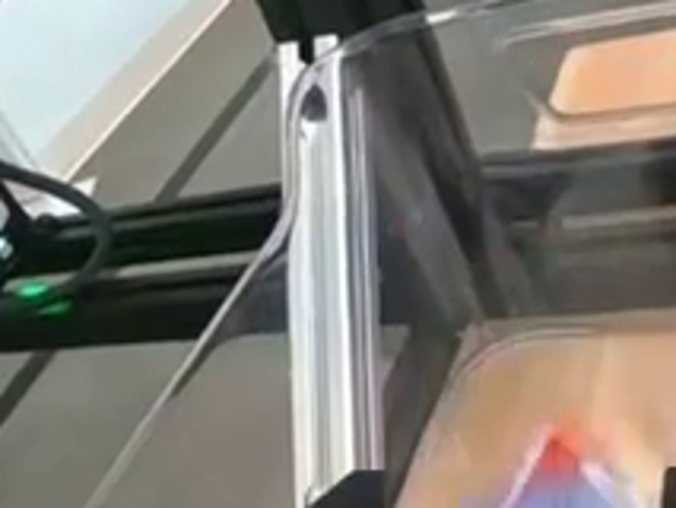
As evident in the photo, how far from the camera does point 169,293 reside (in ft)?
1.374

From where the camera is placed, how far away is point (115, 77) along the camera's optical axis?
313.8 centimetres

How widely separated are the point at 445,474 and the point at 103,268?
21.3 centimetres

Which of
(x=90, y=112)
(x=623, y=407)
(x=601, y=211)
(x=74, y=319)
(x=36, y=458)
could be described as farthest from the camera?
(x=90, y=112)

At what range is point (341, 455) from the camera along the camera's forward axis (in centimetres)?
28.2

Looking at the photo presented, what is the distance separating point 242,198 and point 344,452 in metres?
0.188

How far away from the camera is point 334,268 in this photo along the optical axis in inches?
11.41

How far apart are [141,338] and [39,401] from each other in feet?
5.786

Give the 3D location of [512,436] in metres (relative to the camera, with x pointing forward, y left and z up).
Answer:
(0.293, -0.051, -0.053)

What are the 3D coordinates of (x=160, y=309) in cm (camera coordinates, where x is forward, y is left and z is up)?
(41.5, 6.9, -2.3)

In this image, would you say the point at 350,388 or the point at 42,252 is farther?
the point at 42,252

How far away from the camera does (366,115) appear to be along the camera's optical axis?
29.5 centimetres

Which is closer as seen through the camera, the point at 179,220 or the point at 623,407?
the point at 623,407

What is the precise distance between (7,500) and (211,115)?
4.552 feet

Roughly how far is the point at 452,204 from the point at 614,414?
8.0cm

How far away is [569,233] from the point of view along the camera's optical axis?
0.334m

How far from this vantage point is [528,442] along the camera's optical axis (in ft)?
0.946

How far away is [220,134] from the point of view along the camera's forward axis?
2.819 m

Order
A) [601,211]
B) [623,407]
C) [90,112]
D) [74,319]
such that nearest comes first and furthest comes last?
[623,407] < [601,211] < [74,319] < [90,112]

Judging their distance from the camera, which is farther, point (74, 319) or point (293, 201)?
point (74, 319)

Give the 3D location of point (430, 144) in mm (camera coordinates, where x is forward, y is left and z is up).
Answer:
(306, -28, 32)

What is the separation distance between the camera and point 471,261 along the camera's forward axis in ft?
1.060

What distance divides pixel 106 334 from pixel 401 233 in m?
0.175
